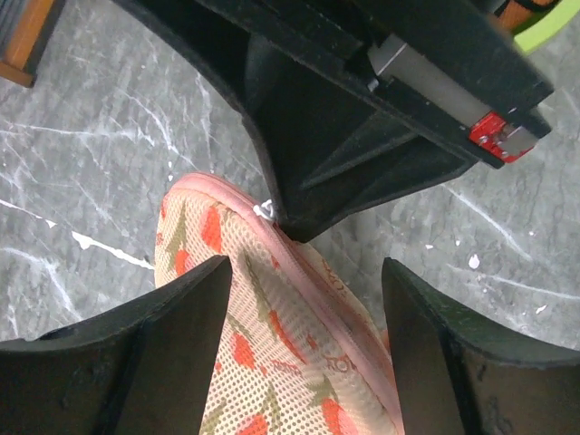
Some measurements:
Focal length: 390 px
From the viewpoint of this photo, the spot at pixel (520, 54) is 6.8 centimeters away.
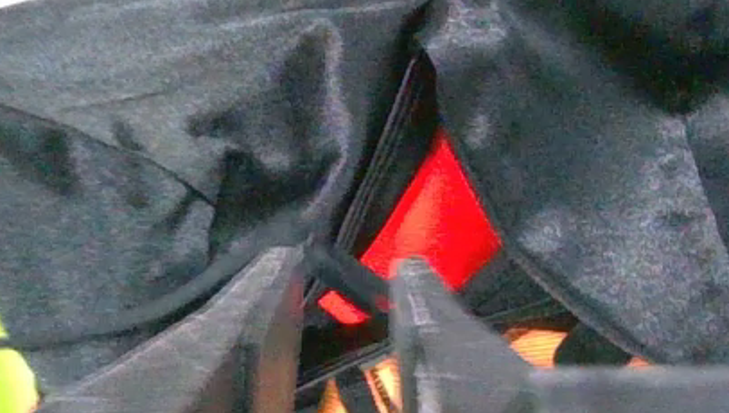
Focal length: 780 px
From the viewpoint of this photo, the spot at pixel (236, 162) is 20.3 centimeters away.
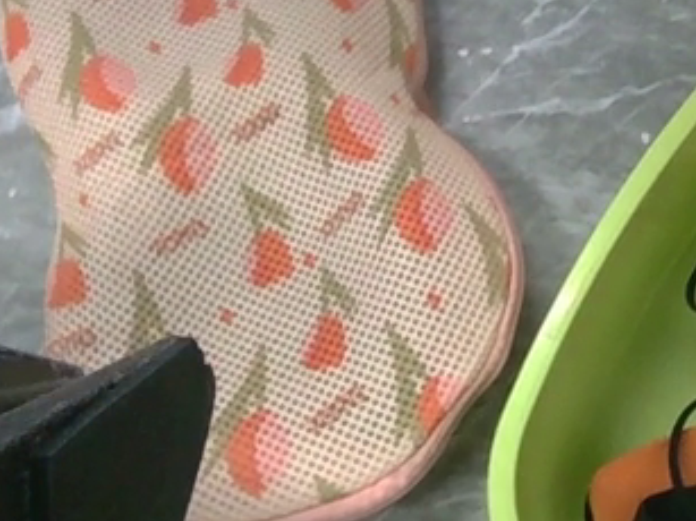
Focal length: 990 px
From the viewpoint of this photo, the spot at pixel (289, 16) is 41.0 centimeters away.
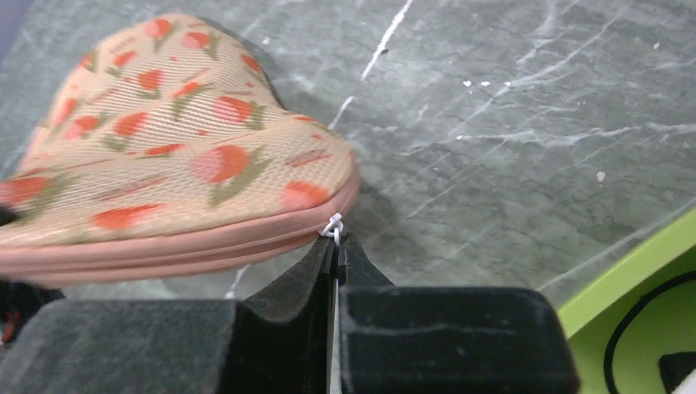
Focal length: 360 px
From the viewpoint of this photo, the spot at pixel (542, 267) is 19.6 centimeters away.
